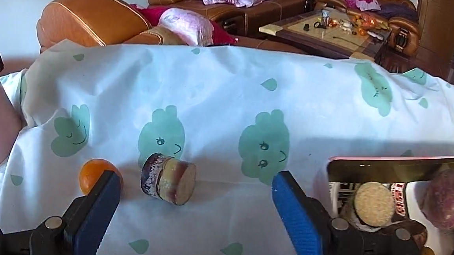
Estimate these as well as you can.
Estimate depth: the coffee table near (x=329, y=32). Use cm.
143.9 cm or so.
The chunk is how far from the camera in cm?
Its depth is about 15.8 cm.
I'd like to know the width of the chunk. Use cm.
Just about 4.1 cm.
